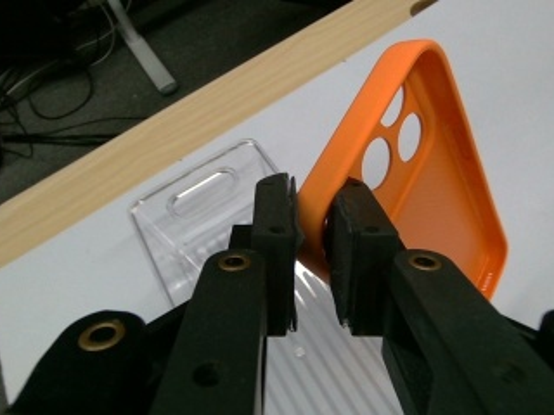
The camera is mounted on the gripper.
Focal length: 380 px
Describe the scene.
A black two-fingered gripper is holding an orange phone case by its edge above a white table with a light wood edge. A clear plastic tray with ridges and a handle-shaped opening lies beneath it. Beyond the table, cables and a metal leg can be seen on a dark carpeted floor.
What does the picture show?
A black gripper holds an orange phone case over a clear plastic tray on a white table.
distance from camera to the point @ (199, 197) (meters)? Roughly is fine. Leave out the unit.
0.33
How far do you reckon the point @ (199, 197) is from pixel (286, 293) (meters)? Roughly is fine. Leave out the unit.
0.26
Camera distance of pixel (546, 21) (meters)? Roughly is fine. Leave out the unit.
0.37
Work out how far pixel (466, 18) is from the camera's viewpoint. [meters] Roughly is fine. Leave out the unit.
0.39
